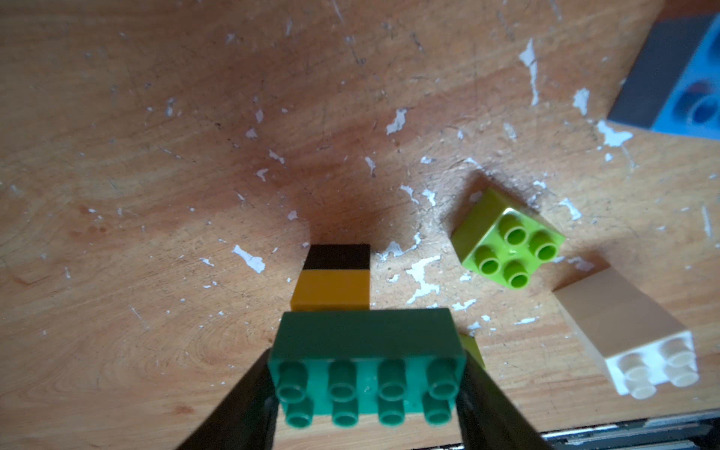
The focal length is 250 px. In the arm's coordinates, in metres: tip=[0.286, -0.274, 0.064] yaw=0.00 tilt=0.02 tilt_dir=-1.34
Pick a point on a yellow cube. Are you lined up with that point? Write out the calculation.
Yellow cube: pixel (331, 290)
Spot straight below the gripper: (364, 360)
Gap right in the picture ≈ -0.014 m
Gap up in the picture ≈ 0.014 m
Picture right, in the arm's axes = (cos(yaw), sin(yaw)) = (cos(0.00), sin(0.00)) = (1.000, 0.000)
Picture up, in the arm's axes = (-sin(yaw), cos(yaw)) = (0.000, 1.000)
Move = gap right × picture right + gap up × picture up = -0.014 × (1.000, 0.000) + 0.014 × (0.000, 1.000) = (-0.014, 0.014) m
Goal = tip + move = (0.286, -0.274) + (-0.014, 0.014) = (0.272, -0.260) m
Length of the move = √((-0.014)² + 0.014²) = 0.01980 m
Lined up (within 0.02 m)? 0.01980 < 0.02, so yes
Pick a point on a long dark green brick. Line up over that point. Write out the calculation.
Long dark green brick: pixel (364, 342)
Spot straight below the gripper: (364, 360)
Gap right in the picture ≈ 0.000 m
Gap up in the picture ≈ 0.015 m
Picture right, in the arm's axes = (cos(yaw), sin(yaw)) = (cos(0.00), sin(0.00)) = (1.000, 0.000)
Picture up, in the arm's axes = (-sin(yaw), cos(yaw)) = (0.000, 1.000)
Move = gap right × picture right + gap up × picture up = 0.000 × (1.000, 0.000) + 0.015 × (0.000, 1.000) = (0.000, 0.015) m
Goal = tip + move = (0.286, -0.274) + (0.000, 0.015) = (0.286, -0.259) m
Length of the move = √(0.000² + 0.015²) = 0.015 m
Already lined up (within 0.02 m)? 0.015 < 0.02, so yes
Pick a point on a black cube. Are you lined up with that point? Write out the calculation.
Black cube: pixel (336, 257)
Spot straight below the gripper: (364, 360)
Gap right in the picture ≈ -0.013 m
Gap up in the picture ≈ 0.016 m
Picture right, in the arm's axes = (cos(yaw), sin(yaw)) = (cos(0.00), sin(0.00)) = (1.000, 0.000)
Picture up, in the arm's axes = (-sin(yaw), cos(yaw)) = (0.000, 1.000)
Move = gap right × picture right + gap up × picture up = -0.013 × (1.000, 0.000) + 0.016 × (0.000, 1.000) = (-0.013, 0.016) m
Goal = tip + move = (0.286, -0.274) + (-0.013, 0.016) = (0.273, -0.258) m
Length of the move = √((-0.013)² + 0.016²) = 0.021 m
Lined up (within 0.02 m)? 0.021 ≥ 0.02, so no
